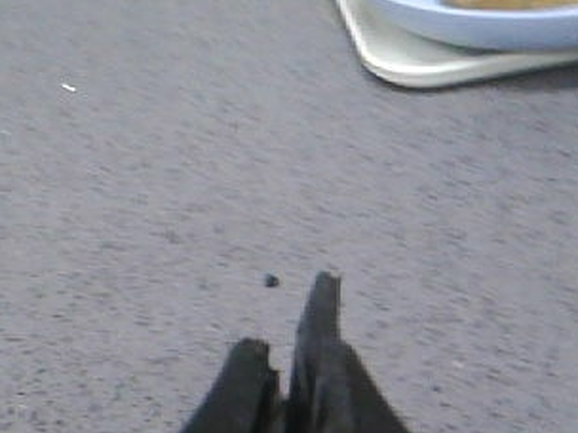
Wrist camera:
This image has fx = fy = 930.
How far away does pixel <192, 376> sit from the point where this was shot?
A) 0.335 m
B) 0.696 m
A
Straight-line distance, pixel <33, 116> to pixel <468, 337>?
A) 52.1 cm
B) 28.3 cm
B
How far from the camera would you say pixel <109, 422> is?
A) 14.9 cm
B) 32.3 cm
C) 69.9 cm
B
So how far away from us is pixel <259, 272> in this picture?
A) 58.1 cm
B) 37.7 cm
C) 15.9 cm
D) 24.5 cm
B
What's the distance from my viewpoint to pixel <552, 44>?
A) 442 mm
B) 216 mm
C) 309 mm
A
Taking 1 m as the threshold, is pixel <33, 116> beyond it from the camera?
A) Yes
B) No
B
